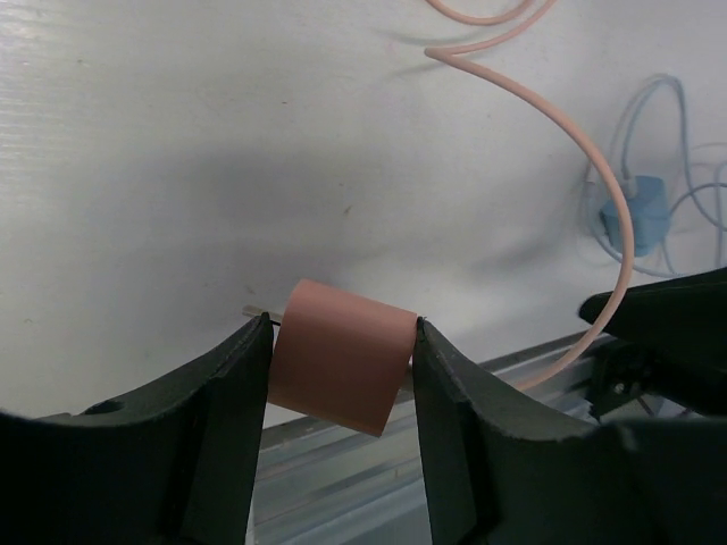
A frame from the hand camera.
The salmon-pink plug at 341,370 lies at roughly 0.139 meters from the camera.
From the viewpoint of this photo, the small blue plug at 638,216 is 0.307 meters away.
The real-world distance between the salmon-pink plug at 341,370 and the small blue plug at 638,216 is approximately 0.270 meters.
Relative to the camera, point 250,94 sits at a depth of 0.178 meters.
The scene depth at point 113,107 is 0.155 meters.
In this image, the depth of point 311,154 is roughly 0.198 meters.
The scene depth at point 253,99 is 0.179 meters.
